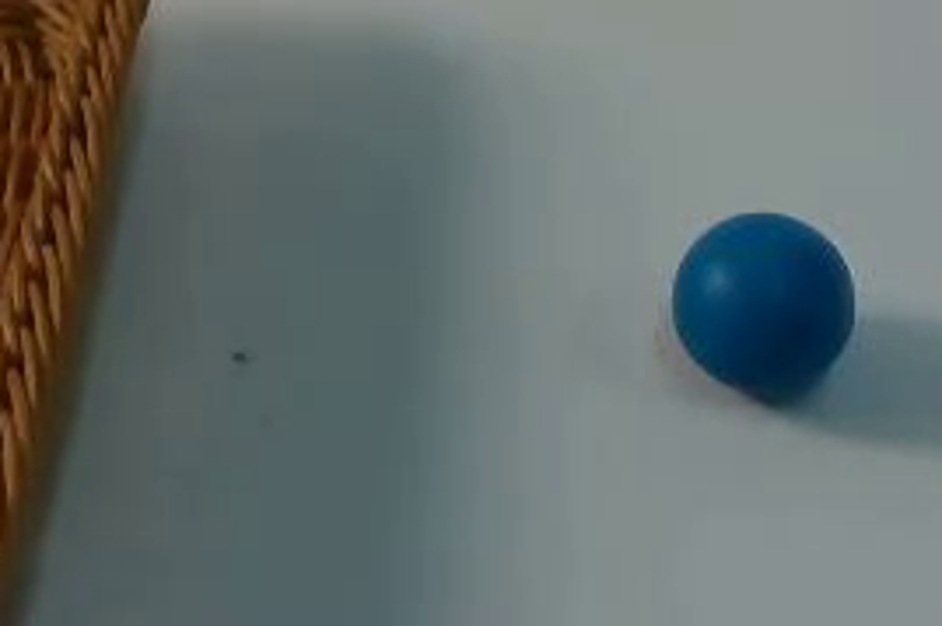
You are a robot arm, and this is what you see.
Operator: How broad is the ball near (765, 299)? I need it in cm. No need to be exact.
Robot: I'd say 5 centimetres.
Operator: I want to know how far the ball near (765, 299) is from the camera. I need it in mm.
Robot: Depth: 500 millimetres.
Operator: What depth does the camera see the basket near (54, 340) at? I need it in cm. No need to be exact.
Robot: I'd say 48 centimetres.
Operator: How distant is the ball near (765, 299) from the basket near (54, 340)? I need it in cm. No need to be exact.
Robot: Around 16 centimetres, point to point.
